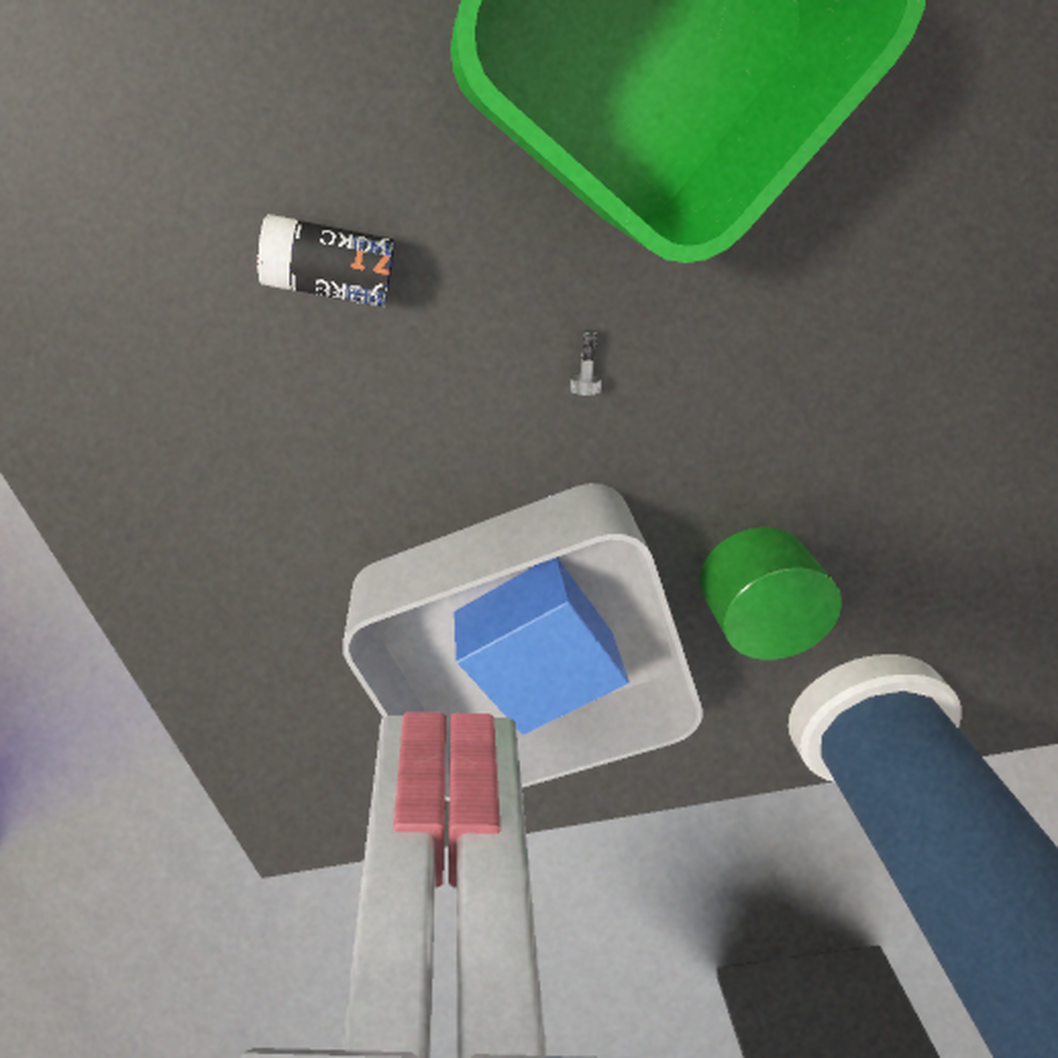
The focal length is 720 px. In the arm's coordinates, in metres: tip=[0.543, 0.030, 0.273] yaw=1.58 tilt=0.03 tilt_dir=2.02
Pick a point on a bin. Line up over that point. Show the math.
Bin: pixel (675, 98)
Spot straight below the gripper: (439, 386)
Error right in the picture ≈ 0.087 m
Error up in the picture ≈ 0.111 m
Picture right, in the arm's axes = (cos(yaw), sin(yaw)) = (cos(1.58), sin(1.58)) = (-0.009, 1.000)
Picture up, in the arm's axes = (-sin(yaw), cos(yaw)) = (-1.000, -0.009)
Move = error right * picture right + error up * picture up = 0.087 * (-0.009, 1.000) + 0.111 * (-1.000, -0.009) = (-0.112, 0.086) m
New position = tip + move = (0.543, 0.030) + (-0.112, 0.086) = (0.431, 0.116) m
Distance to move = sqrt((-0.112)^2 + 0.086^2) = 0.141 m
Already lined up (within 0.02 m)? 0.141 >= 0.02, so no
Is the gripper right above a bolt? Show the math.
Bolt: pixel (586, 372)
Spot straight below the gripper: (439, 386)
Error right in the picture ≈ 0.064 m
Error up in the picture ≈ 0.010 m
Picture right, in the arm's axes = (cos(yaw), sin(yaw)) = (cos(1.58), sin(1.58)) = (-0.009, 1.000)
Picture up, in the arm's axes = (-sin(yaw), cos(yaw)) = (-1.000, -0.009)
Move = error right * picture right + error up * picture up = 0.064 * (-0.009, 1.000) + 0.010 * (-1.000, -0.009) = (-0.011, 0.064) m
New position = tip + move = (0.543, 0.030) + (-0.011, 0.064) = (0.532, 0.094) m
Distance to move = sqrt((-0.011)^2 + 0.064^2) = 0.065 m
Lined up (within 0.02 m)? 0.065 >= 0.02, so no
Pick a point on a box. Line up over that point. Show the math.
Box: pixel (537, 647)
Spot straight below the gripper: (439, 386)
Error right in the picture ≈ 0.047 m
Error up in the picture ≈ -0.114 m
Picture right, in the arm's axes = (cos(yaw), sin(yaw)) = (cos(1.58), sin(1.58)) = (-0.009, 1.000)
Picture up, in the arm's axes = (-sin(yaw), cos(yaw)) = (-1.000, -0.009)
Move = error right * picture right + error up * picture up = 0.047 * (-0.009, 1.000) + (-0.114) * (-1.000, -0.009) = (0.114, 0.048) m
New position = tip + move = (0.543, 0.030) + (0.114, 0.048) = (0.657, 0.078) m
Distance to move = sqrt(0.114^2 + 0.048^2) = 0.124 m
Already lined up (within 0.02 m)? 0.124 >= 0.02, so no
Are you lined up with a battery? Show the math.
Battery: pixel (325, 259)
Spot straight below the gripper: (439, 386)
Error right in the picture ≈ -0.044 m
Error up in the picture ≈ 0.058 m
Picture right, in the arm's axes = (cos(yaw), sin(yaw)) = (cos(1.58), sin(1.58)) = (-0.009, 1.000)
Picture up, in the arm's axes = (-sin(yaw), cos(yaw)) = (-1.000, -0.009)
Move = error right * picture right + error up * picture up = -0.044 * (-0.009, 1.000) + 0.058 * (-1.000, -0.009) = (-0.058, -0.045) m
New position = tip + move = (0.543, 0.030) + (-0.058, -0.045) = (0.485, -0.015) m
Distance to move = sqrt((-0.058)^2 + (-0.045)^2) = 0.073 m
Lined up (within 0.02 m)? 0.073 >= 0.02, so no
